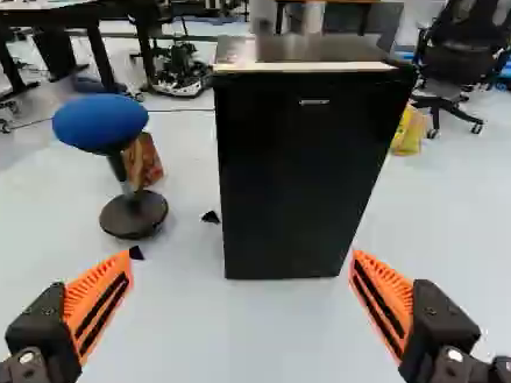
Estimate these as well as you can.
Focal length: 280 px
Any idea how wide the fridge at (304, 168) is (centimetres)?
Just about 45.0 cm.
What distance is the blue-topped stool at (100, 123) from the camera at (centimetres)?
I'd estimate 92.4 cm.
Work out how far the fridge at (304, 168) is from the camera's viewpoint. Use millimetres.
I'd estimate 770 mm.
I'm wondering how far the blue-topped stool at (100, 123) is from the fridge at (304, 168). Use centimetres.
roughly 67.8 cm
